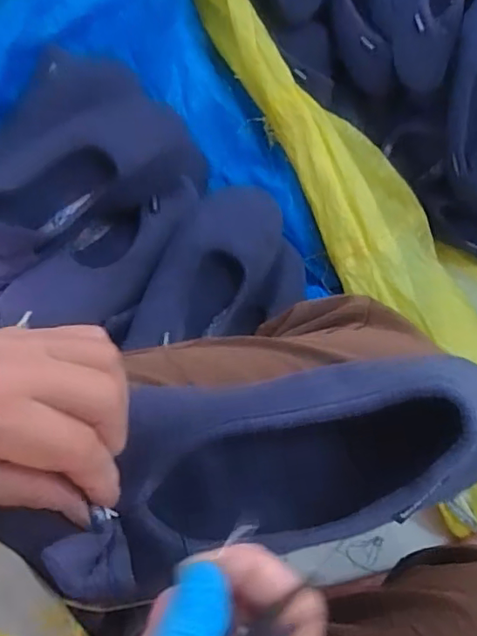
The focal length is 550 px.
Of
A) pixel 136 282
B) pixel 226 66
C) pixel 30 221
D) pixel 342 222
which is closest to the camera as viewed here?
pixel 30 221

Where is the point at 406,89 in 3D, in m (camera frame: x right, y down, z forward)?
(0.232, -0.315, 0.759)

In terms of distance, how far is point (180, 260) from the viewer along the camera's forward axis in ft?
1.861

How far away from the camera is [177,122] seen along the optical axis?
1.814ft

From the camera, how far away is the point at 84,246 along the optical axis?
0.613 m

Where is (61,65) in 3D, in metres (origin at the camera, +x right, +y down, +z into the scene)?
(-0.183, -0.262, 0.592)

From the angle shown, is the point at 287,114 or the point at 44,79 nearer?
the point at 44,79

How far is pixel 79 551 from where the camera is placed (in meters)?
0.242

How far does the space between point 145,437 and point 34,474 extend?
0.053m

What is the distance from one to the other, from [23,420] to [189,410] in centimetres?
8.0

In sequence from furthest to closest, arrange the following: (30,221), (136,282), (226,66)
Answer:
(226,66) → (136,282) → (30,221)

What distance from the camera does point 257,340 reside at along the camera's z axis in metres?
0.344

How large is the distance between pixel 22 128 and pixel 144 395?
382mm

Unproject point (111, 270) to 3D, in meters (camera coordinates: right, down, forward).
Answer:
(-0.126, -0.047, 0.561)

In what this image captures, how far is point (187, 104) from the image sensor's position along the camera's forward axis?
69.0cm

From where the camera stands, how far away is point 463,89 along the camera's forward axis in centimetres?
71.2

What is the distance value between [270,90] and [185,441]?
0.525 m

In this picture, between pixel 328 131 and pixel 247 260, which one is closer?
pixel 247 260

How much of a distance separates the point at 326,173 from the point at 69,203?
0.948 feet

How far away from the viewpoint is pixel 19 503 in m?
0.253

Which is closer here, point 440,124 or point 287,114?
point 287,114

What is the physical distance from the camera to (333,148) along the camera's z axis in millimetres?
666

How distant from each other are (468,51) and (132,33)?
1.380 feet
